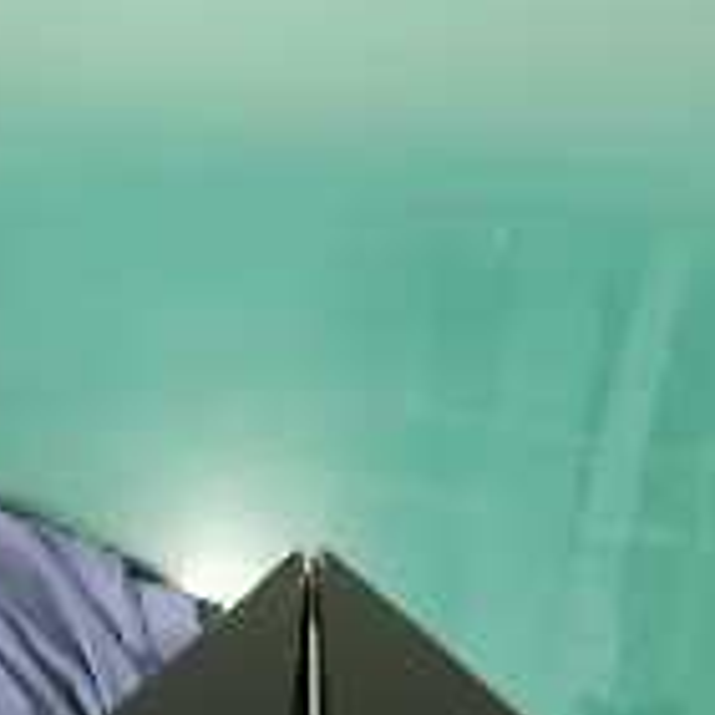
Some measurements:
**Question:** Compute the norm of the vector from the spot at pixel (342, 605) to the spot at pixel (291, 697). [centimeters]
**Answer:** 1.6

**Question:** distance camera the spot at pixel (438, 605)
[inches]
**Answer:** 20.0

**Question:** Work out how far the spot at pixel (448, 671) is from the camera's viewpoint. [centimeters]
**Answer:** 12.5

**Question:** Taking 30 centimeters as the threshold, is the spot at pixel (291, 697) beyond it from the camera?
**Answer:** No.

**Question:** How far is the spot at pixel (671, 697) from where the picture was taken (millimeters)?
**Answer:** 478

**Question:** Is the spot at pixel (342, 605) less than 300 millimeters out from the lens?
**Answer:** Yes.

